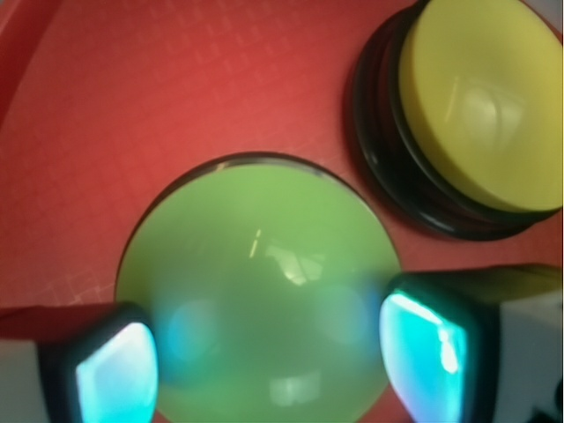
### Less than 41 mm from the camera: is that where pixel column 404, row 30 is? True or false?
False.

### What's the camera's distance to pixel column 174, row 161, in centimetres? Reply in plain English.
Relative to the camera, pixel column 174, row 161 sits at a depth of 10.0 cm.

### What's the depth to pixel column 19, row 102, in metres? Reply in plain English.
The depth of pixel column 19, row 102 is 0.099 m.

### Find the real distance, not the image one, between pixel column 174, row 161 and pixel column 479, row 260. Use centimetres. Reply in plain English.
Measured in 3D, the distance from pixel column 174, row 161 to pixel column 479, row 260 is 11.7 cm.

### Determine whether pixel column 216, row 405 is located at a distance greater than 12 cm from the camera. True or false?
False.

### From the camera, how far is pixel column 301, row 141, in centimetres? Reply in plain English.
The distance between the lens and pixel column 301, row 141 is 10.3 cm.

